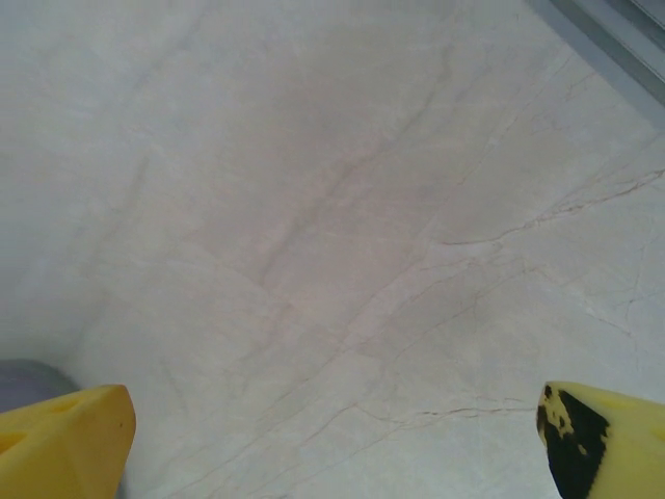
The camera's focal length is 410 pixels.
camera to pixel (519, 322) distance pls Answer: ~0.20 m
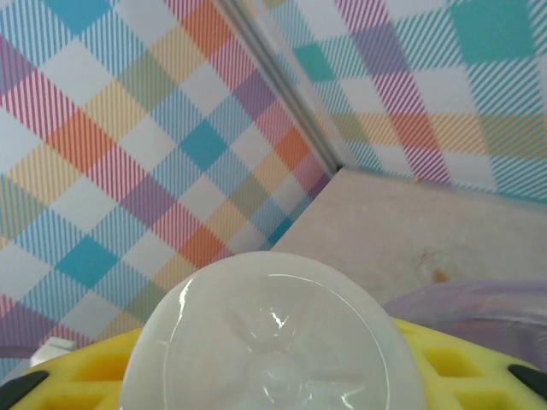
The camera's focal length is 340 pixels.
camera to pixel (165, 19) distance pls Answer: ~0.66 m
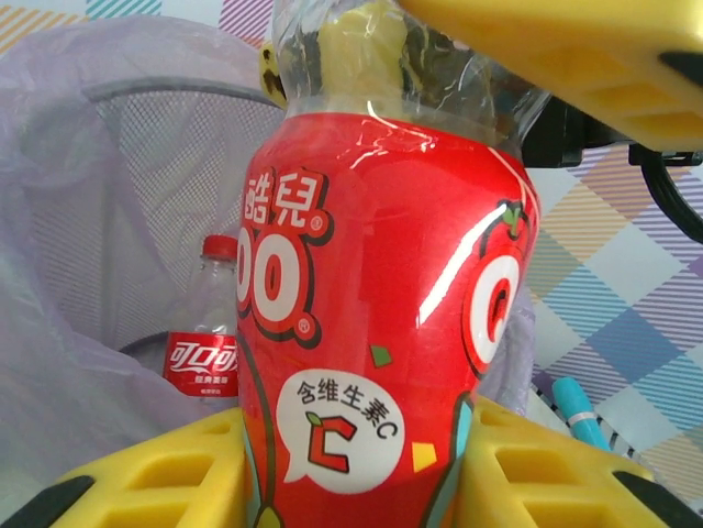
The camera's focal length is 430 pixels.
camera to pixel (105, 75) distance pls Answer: ~0.21 m
